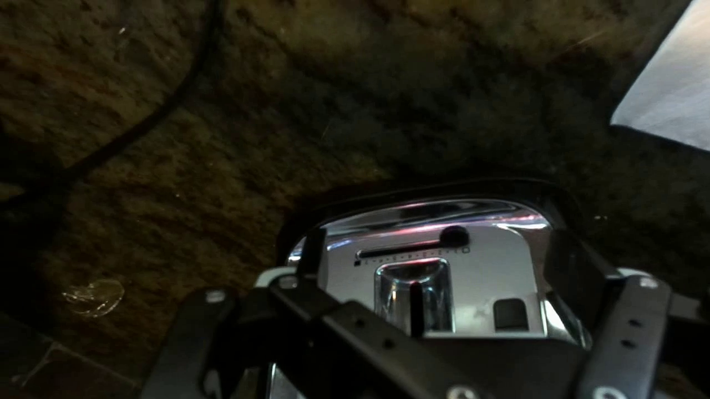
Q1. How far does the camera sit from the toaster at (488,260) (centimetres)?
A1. 18.0 cm.

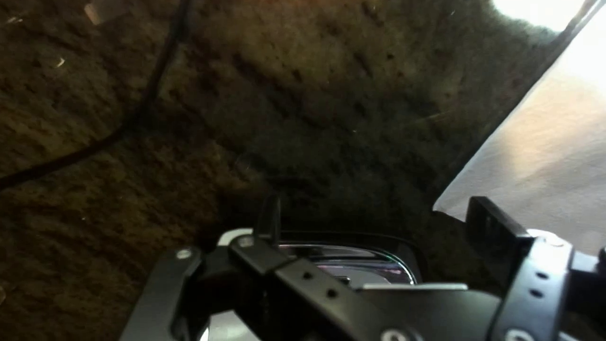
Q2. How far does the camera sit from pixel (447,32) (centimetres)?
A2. 18.3 cm.

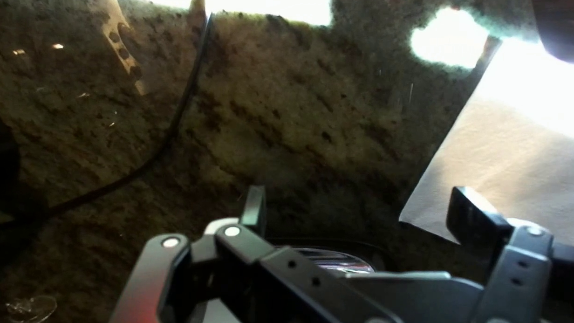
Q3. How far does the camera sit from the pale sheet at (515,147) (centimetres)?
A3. 24.6 cm.

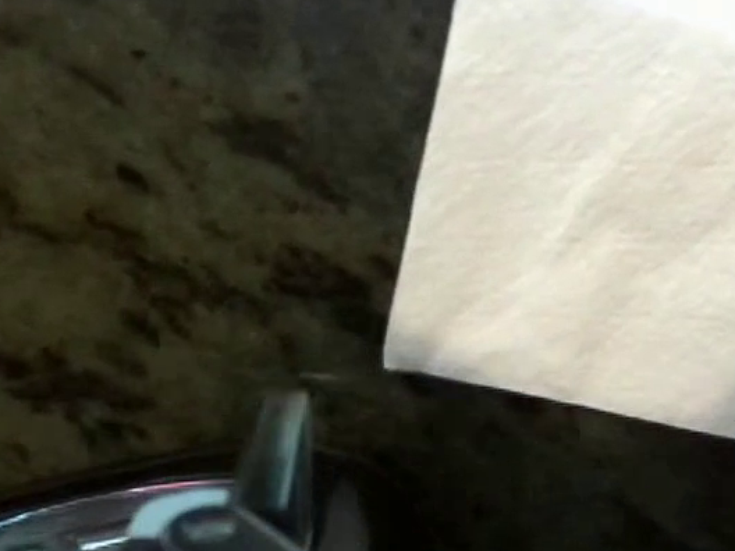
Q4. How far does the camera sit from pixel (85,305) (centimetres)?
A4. 29.9 cm.

